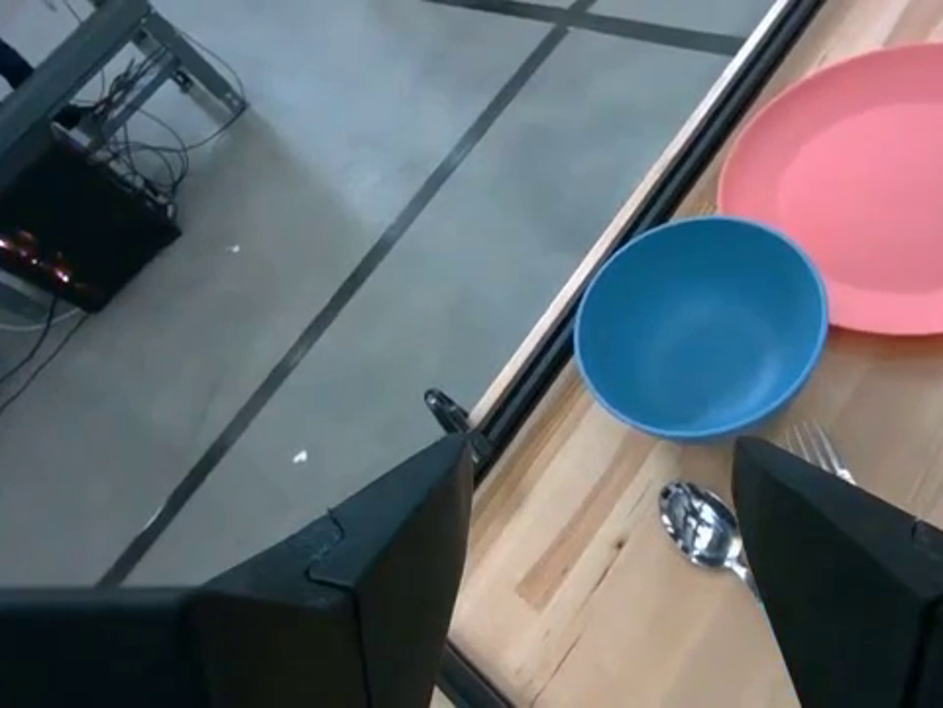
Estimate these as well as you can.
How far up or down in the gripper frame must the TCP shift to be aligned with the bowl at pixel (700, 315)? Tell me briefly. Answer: Move the gripper 6.5 centimetres down.
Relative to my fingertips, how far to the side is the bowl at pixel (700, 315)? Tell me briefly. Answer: Close to 8.9 centimetres right.
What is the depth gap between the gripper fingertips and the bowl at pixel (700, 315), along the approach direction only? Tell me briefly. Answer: It's 32.5 centimetres.
